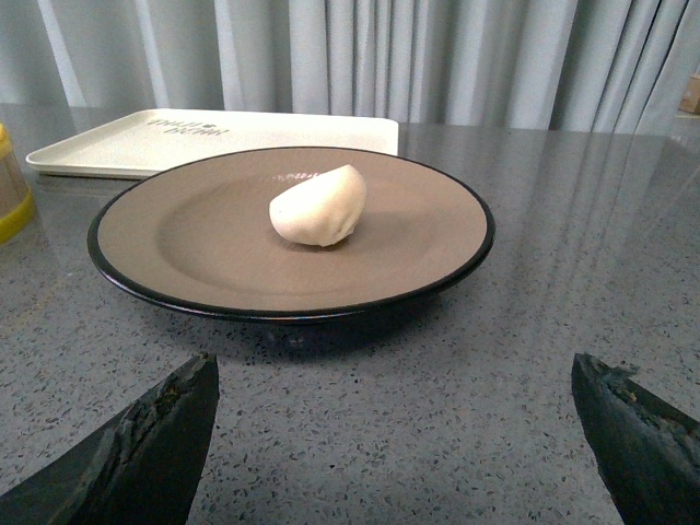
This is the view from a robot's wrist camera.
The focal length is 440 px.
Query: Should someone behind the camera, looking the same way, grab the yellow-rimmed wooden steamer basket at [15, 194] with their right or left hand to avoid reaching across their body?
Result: left
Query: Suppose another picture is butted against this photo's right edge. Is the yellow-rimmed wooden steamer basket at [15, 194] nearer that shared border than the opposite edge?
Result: no
